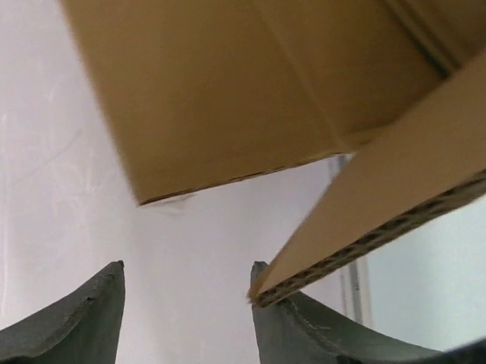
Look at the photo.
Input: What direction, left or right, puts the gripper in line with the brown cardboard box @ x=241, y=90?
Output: Right.
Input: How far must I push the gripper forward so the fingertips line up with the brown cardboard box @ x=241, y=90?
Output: 2.5 inches.
